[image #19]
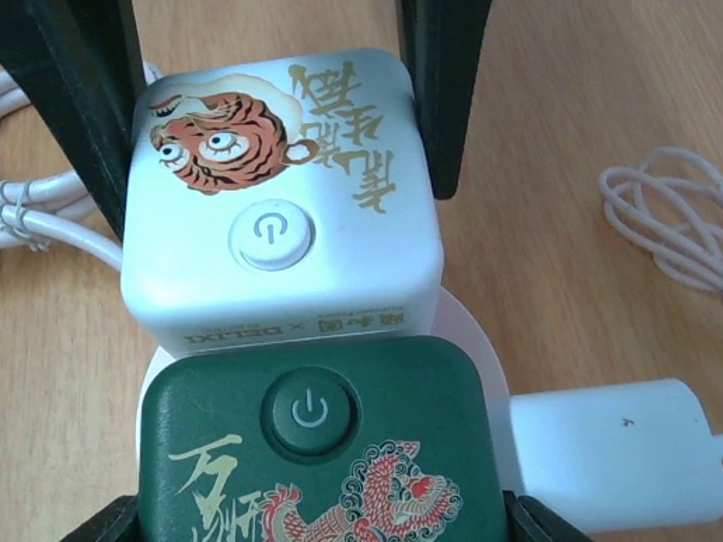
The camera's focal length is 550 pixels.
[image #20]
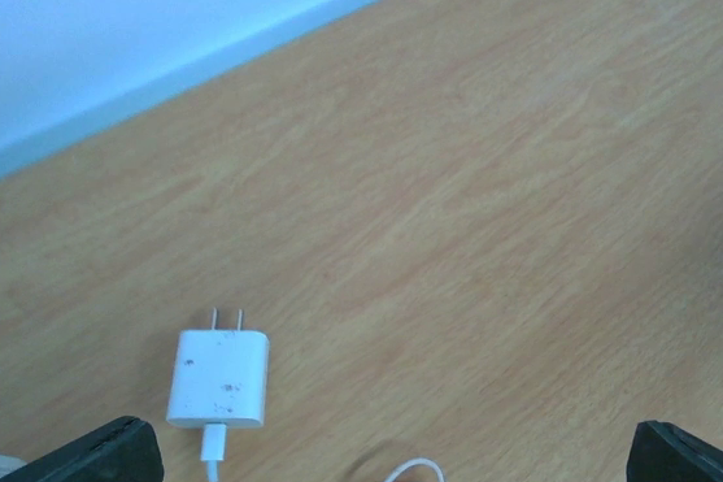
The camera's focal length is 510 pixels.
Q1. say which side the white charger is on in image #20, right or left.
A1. left

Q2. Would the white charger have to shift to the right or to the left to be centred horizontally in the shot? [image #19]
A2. left

